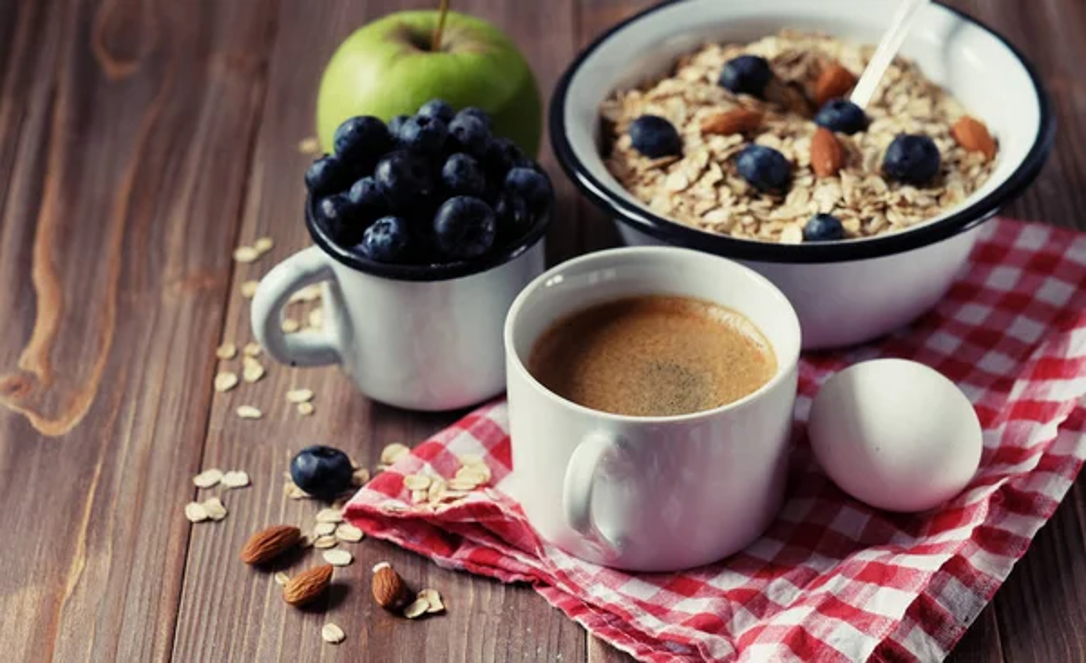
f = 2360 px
Input: Give me the range from the camera to the oatmeal in bowl @ (793, 140). (in centimeters)
Output: 78.8
Input: Tell me the distance between the camera and the white coffee cup @ (650, 455). (in centimeters)
Output: 66.5
Input: please estimate depth for the green apple
(in centimeters)
Output: 79.7
Input: the depth at the coffee with crema, in centimeters?
Output: 70.5
Input: Which one is deeper in the image, the spot at pixel (837, 19) or the spot at pixel (990, 522)?
Output: spot at pixel (837, 19)
Input: I'd like to know the distance between the oatmeal in bowl @ (793, 140) and the coffee with crema @ (654, 357). (in centimeters)
Output: 12.1
Input: Give me the direct distance from the green apple @ (428, 75) to the white egg @ (895, 435). (in centimeters)
Output: 21.4
Input: distance from camera to the white egg, in centimeters?
Output: 68.7
